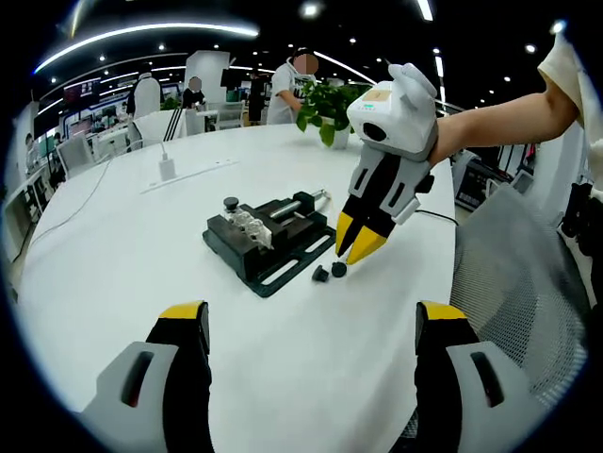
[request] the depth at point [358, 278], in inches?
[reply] 9.2 in
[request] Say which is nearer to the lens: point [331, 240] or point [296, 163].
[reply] point [331, 240]
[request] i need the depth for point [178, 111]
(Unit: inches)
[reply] 34.1 in
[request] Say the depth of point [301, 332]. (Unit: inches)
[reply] 6.5 in
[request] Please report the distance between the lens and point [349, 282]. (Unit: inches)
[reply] 8.9 in
